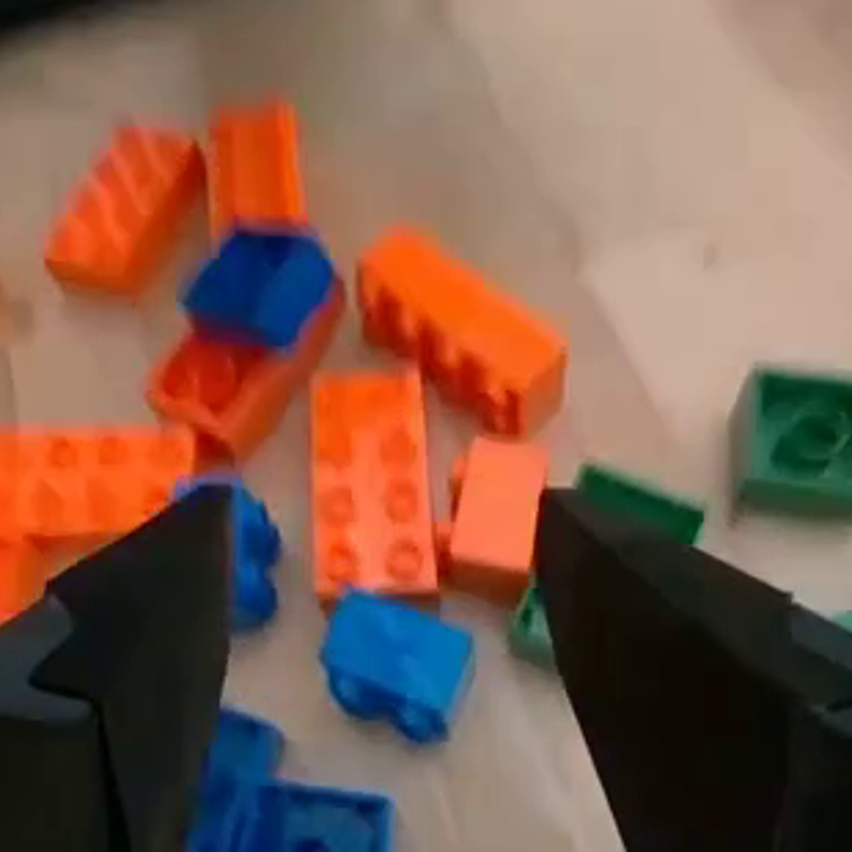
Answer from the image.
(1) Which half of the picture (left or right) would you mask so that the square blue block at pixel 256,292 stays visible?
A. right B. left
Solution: A
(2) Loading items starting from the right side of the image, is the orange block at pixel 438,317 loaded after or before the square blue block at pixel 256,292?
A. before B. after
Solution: A
